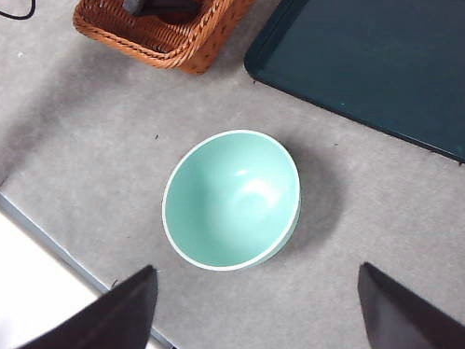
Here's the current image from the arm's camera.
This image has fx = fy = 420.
- gripper advance to level with the teal bowl at column 232, row 200: 25.8 cm
- the teal bowl at column 232, row 200 sideways correction: 2.3 cm left
